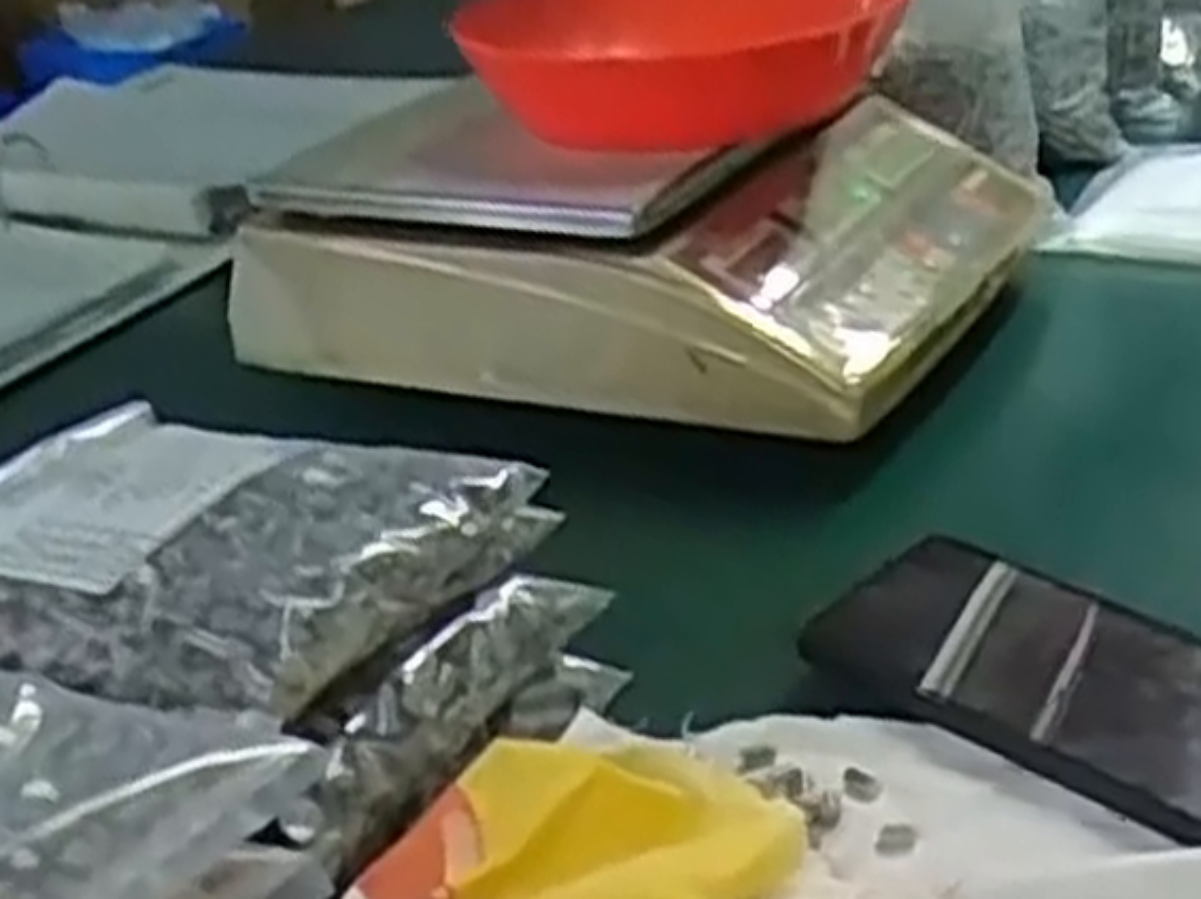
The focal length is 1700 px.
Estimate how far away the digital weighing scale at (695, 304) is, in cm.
83.8
